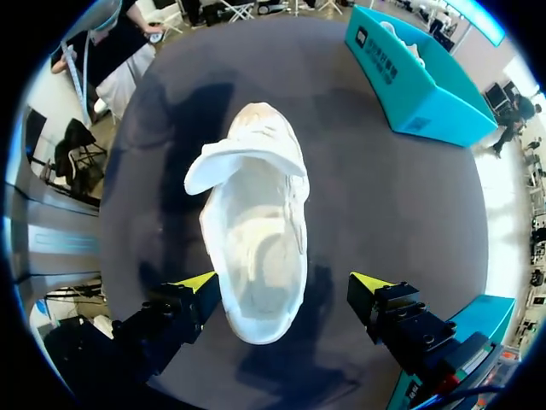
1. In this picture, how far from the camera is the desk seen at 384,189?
~25.4 centimeters
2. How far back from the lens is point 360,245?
~24.0 centimeters
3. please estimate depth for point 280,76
~29.2 centimeters
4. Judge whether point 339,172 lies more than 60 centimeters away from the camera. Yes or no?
no
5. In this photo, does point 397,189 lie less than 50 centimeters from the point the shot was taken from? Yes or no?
yes
